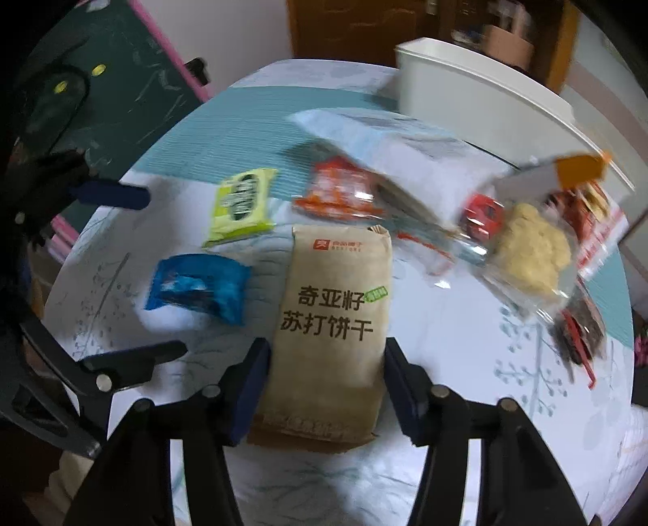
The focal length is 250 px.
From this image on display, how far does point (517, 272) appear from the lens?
4.25 inches

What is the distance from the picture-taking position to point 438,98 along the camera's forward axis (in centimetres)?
17.4

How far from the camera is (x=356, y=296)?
11.9 centimetres

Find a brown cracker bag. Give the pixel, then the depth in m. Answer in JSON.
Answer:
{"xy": [336, 324], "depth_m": 0.114}

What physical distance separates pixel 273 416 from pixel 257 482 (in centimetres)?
4.3

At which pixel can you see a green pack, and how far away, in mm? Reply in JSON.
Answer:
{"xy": [243, 206], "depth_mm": 143}

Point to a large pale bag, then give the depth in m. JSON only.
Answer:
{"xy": [405, 150], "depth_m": 0.107}

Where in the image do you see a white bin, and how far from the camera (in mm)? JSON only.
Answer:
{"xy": [486, 101], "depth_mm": 148}

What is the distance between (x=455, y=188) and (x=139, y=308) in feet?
0.66

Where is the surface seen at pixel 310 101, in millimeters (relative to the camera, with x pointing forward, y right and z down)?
(245, -18, -215)

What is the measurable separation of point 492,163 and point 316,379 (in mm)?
176

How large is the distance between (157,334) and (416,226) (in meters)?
0.18

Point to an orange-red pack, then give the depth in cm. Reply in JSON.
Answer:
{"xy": [340, 190], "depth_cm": 13.6}

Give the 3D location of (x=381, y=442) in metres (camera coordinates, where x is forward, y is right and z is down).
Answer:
(0.098, 0.027, 0.078)

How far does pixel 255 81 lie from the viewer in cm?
30.7

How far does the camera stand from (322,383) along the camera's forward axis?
101mm

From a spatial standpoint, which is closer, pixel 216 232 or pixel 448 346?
pixel 448 346

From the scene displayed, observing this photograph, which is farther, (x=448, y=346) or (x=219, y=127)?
(x=219, y=127)

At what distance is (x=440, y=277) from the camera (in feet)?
0.44

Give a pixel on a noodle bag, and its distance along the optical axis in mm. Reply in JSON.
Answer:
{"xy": [531, 251], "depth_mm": 107}

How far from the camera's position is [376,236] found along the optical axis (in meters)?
0.13

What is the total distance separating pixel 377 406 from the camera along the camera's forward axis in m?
0.10

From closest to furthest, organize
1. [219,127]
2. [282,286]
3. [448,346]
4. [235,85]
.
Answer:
[448,346]
[282,286]
[219,127]
[235,85]
